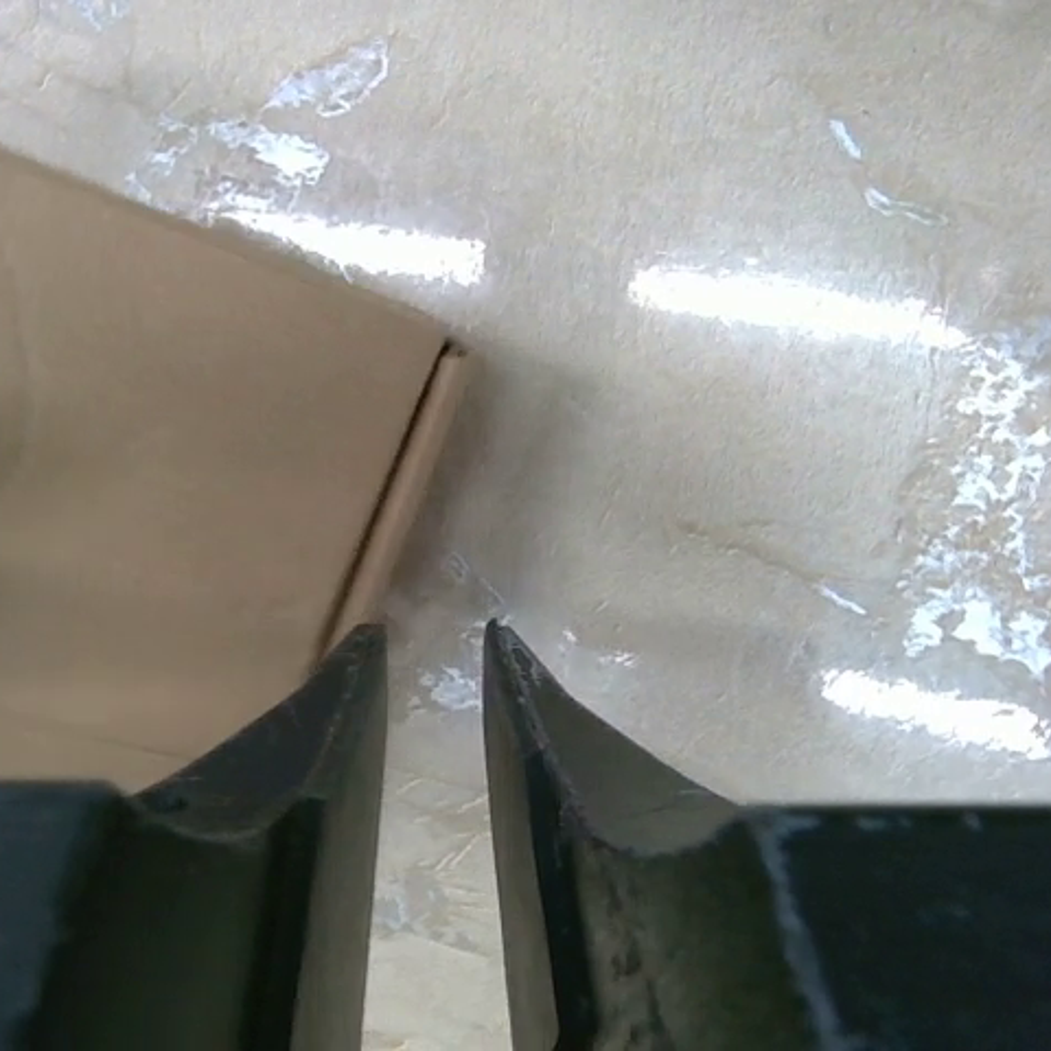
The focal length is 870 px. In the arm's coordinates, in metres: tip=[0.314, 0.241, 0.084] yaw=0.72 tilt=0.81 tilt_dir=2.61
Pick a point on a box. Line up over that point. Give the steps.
Box: at (79, 469)
Spot straight below the gripper: (520, 579)
Error right in the picture ≈ -0.060 m
Error up in the picture ≈ 0.029 m
Picture right, in the arm's axes = (cos(yaw), sin(yaw)) = (cos(0.72), sin(0.72)) = (0.752, 0.659)
Picture up, in the arm's axes = (-sin(yaw), cos(yaw)) = (-0.659, 0.752)
Move = error right * picture right + error up * picture up = -0.060 * (0.752, 0.659) + 0.029 * (-0.659, 0.752) = (-0.064, -0.018) m
New position = tip + move = (0.314, 0.241) + (-0.064, -0.018) = (0.250, 0.223) m
Distance to move = sqrt((-0.064)^2 + (-0.018)^2) = 0.066 m
Already lined up (within 0.02 m)? 0.066 >= 0.02, so no
